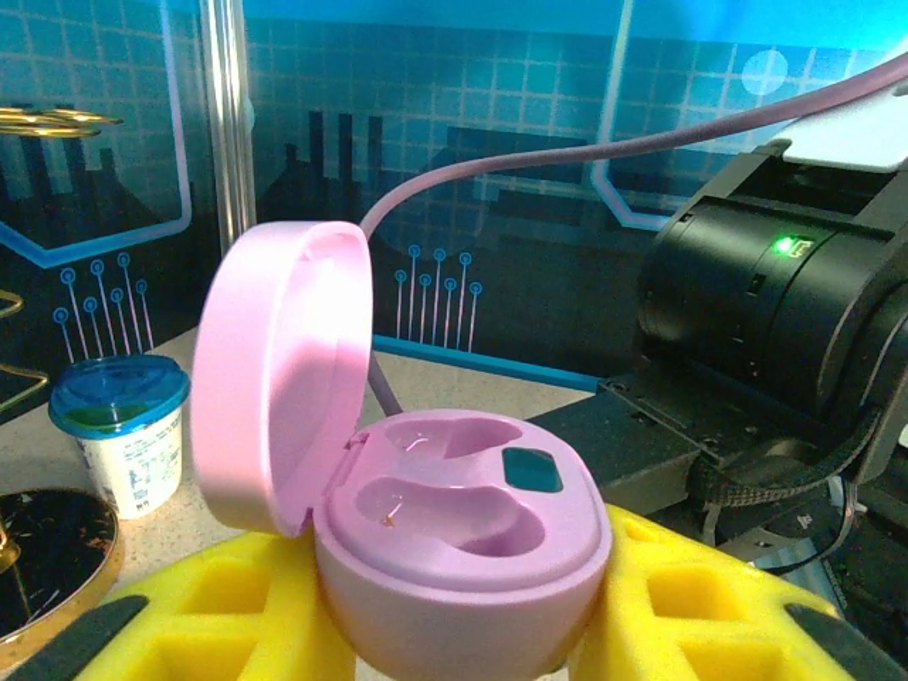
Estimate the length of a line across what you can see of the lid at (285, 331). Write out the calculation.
Real span ≈ 3.6 cm
Edges: (256, 529), (302, 223)
Span in the image = √((302 − 256)² + (529 − 223)²) = 309 px
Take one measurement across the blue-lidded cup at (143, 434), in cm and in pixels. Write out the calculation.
Real span ≈ 12.3 cm
Edges: (94, 359), (177, 486)
Span in the image = √((177 − 94)² + (486 − 359)²) = 152 px
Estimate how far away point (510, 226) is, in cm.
71.2
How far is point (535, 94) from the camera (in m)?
0.647
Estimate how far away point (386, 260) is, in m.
0.780
